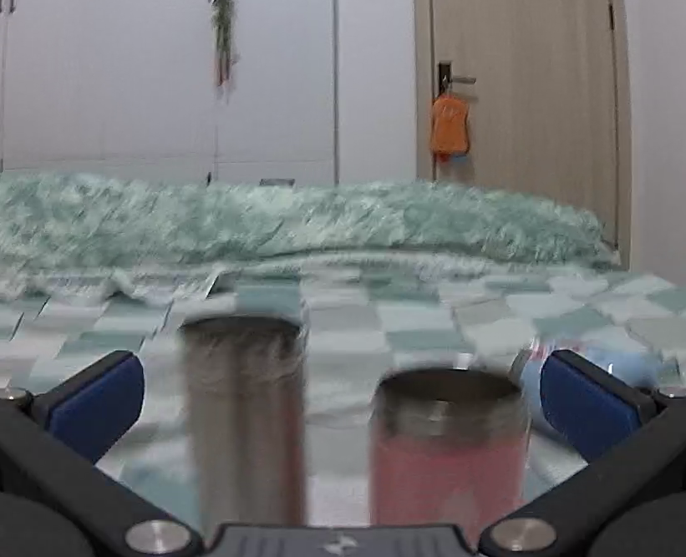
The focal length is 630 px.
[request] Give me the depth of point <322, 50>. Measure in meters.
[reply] 2.199 m
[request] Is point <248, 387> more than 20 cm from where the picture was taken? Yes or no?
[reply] yes
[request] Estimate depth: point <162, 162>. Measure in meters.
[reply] 2.208 m
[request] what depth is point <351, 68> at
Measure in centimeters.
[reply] 222.3 cm
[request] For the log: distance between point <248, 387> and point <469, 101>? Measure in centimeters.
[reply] 220.0 cm
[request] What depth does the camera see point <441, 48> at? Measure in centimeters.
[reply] 224.6 cm
